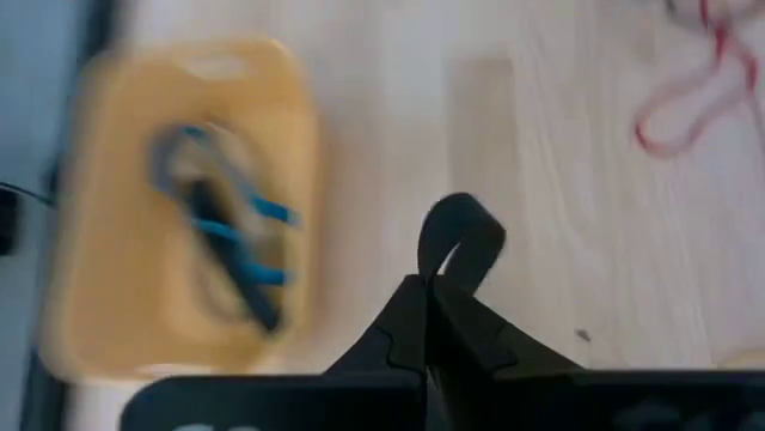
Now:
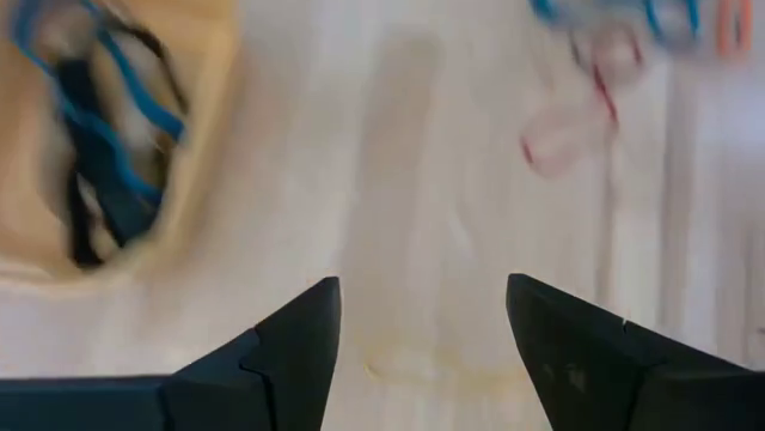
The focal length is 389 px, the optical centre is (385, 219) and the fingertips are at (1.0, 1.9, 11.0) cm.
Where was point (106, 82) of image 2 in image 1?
[222, 191]
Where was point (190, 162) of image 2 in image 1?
[303, 236]
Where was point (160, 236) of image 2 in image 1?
[293, 315]
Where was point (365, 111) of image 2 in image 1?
[448, 143]
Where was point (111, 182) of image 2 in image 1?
[245, 277]
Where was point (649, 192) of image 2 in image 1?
out of view
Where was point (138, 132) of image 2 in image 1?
[255, 226]
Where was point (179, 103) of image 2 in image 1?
[281, 186]
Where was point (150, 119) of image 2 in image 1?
[262, 212]
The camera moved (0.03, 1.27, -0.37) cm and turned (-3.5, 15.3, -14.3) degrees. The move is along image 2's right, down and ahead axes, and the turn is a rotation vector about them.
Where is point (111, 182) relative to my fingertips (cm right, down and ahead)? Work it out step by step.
Same point in image 1: (245, 277)
Lens distortion: small
Corrected for the turn = (245, 277) rotated by (3.5, -15.3, 14.3) degrees = (105, 204)
Parallax in y = 204 - 182 = 22 px
Pixels from centre = 204 - 219 = -15 px
Depth = (focal length × move down - pixels from centre × move ahead) / parallax = (389 × 1.27 - (-15) × (-0.37)) / 22 = (494.03 - 5.55) / 22 = 488.48 / 22 = 22.2 cm
Right of the camera ≈ -15.9 cm
Down from the camera ≈ -2.1 cm
Offset = (right, down, depth) - fingertips = (-15.9, -2.1, 22.2) - (1.0, 1.9, 11.0) = (-16.9, -4.0, 11.2) cm
Between the fingers? no
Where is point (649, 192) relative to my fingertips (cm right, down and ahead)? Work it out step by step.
Same point in image 1: out of view, so can't triangulate
Estimated depth ≈ 29.1 cm
Right of the camera ≈ 20.0 cm
Down from the camera ≈ -2.1 cm
Offset = (right, down, depth) - fingertips = (20.0, -2.1, 29.1) - (1.0, 1.9, 11.0) = (19.0, -4.0, 18.1) cm
Between the fingers? no
